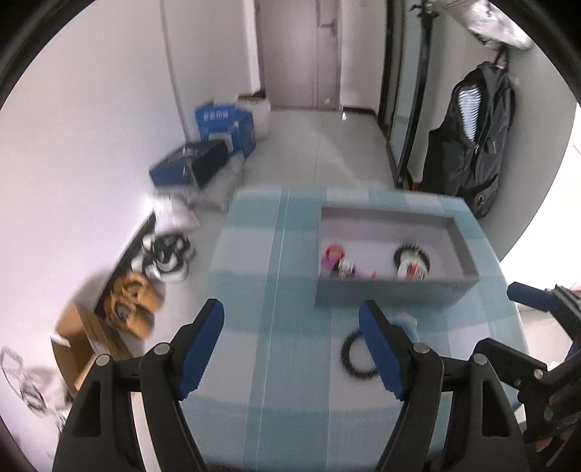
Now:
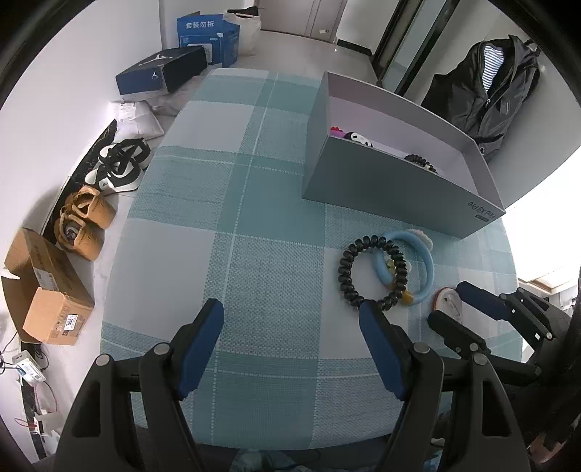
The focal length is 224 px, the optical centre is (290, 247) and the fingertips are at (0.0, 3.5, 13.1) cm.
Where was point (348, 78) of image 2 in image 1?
[337, 208]
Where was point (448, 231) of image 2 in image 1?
[435, 305]
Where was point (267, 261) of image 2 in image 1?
[293, 350]
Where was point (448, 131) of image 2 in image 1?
[428, 219]
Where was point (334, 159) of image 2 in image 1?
[328, 287]
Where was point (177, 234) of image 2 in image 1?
[232, 337]
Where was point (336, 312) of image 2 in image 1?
[340, 380]
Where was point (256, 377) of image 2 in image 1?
[287, 424]
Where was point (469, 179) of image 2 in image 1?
[452, 254]
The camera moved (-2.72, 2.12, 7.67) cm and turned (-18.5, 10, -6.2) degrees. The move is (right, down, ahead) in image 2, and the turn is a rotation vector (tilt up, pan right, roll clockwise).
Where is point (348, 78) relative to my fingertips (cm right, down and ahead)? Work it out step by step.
Same point in image 1: (337, 208)
Lens distortion: too large to triangulate
Estimated depth ≈ 14.4 cm
Right of the camera ≈ 4.9 cm
Down from the camera ≈ -14.2 cm
From the fingertips = (right, down, depth) - fingertips = (4.9, -14.2, 14.4) - (0.0, 3.5, 13.1) = (4.9, -17.7, 1.3) cm
If I closed now, would that point be between the fingertips? no
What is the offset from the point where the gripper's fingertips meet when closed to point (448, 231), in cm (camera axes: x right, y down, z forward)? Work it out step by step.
Same point in image 1: (435, 305)
Lens distortion: large, but it has little effect on this depth
Corrected for the turn = (435, 305) rotated by (18.5, -10, 6.2) degrees = (378, 241)
Disparity in x = 378 - 448 = -70 px
Pixels from centre = 378 - 290 = 88 px
Depth = (focal length * move right - pixels from centre * move ahead) / disparity = (224 * (-2.72) - 88 * 7.67) / (-70) = (-609.28 - 674.96) / (-70) = -1284.24 / (-70) = 18.3 cm
Right of the camera ≈ 15.8 cm
Down from the camera ≈ -1.6 cm
From the fingertips = (right, down, depth) - fingertips = (15.8, -1.6, 18.3) - (0.0, 3.5, 13.1) = (15.8, -5.1, 5.2) cm
If I closed now, would that point be between the fingertips? no
